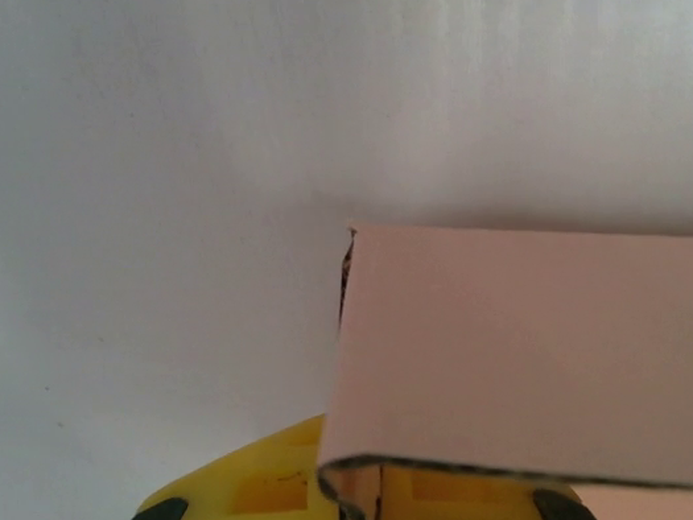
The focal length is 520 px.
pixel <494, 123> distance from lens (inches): 2.7
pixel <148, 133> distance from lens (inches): 3.1
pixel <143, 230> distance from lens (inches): 3.6
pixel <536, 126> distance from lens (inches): 2.7
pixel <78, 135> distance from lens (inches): 3.2
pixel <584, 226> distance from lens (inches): 3.0
